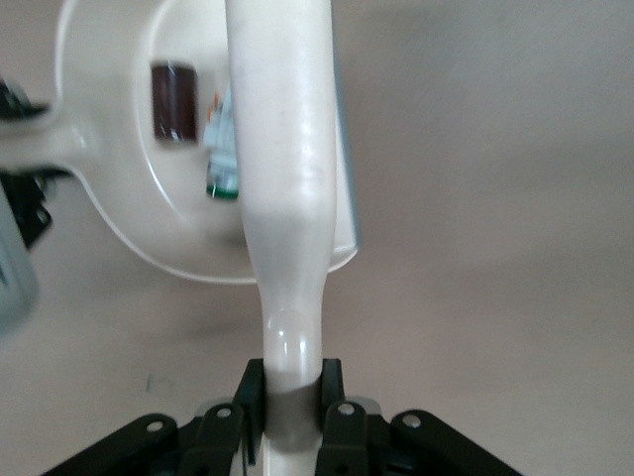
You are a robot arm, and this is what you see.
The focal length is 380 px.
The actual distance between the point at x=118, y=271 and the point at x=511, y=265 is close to 0.321 metres.
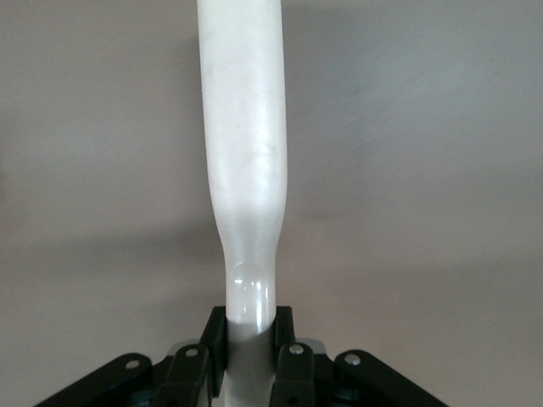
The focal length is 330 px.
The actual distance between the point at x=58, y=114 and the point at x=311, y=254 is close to 0.210 metres.
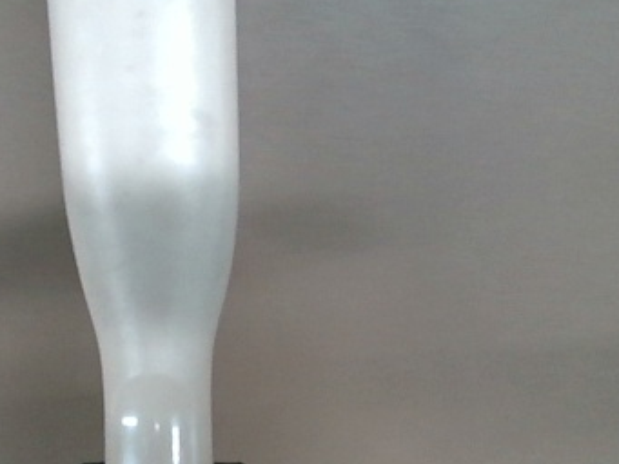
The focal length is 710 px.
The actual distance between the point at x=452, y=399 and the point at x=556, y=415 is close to 0.038 metres.
